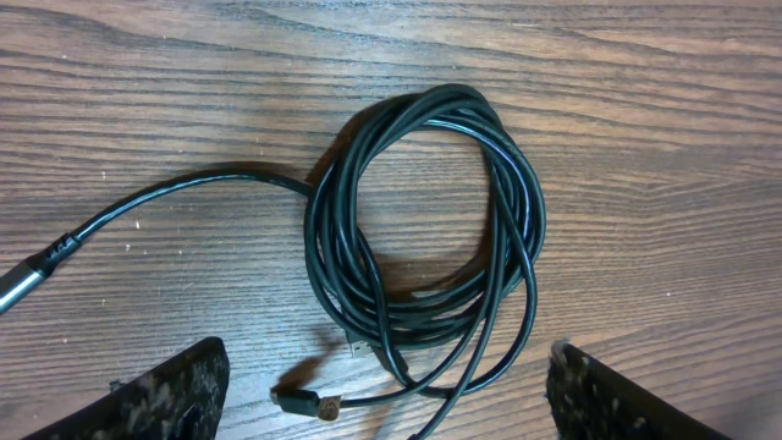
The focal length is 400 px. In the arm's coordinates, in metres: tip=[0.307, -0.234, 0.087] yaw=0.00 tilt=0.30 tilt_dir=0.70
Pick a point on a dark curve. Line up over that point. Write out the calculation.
Dark curve: at (413, 324)
Spot straight below the gripper: (350, 261)
Gap right in the image ≈ 0.029 m
Gap up in the image ≈ -0.034 m
Image right, in the arm's axes = (cos(yaw), sin(yaw)) = (cos(0.00), sin(0.00)) = (1.000, 0.000)
Image up, in the arm's axes = (-sin(yaw), cos(yaw)) = (0.000, 1.000)
Move = gap right × image right + gap up × image up = 0.029 × (1.000, 0.000) + (-0.034) × (0.000, 1.000) = (0.029, -0.034) m
New position = tip + move = (0.307, -0.234) + (0.029, -0.034) = (0.336, -0.268) m
Distance to move = √(0.029² + (-0.034)²) = 0.045 m
Lined up already (within 0.02 m)? 0.045 ≥ 0.02, so no
